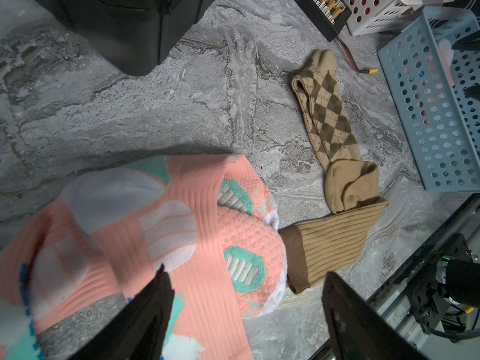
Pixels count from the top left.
Increasing the gripper's distance from the brown cuff requires a lateral move to the left.
Vertical direction in the photo, the tan-brown argyle sock to the brown cuff: down.
The gripper is, relative to the tan-brown argyle sock in this image, on the left.
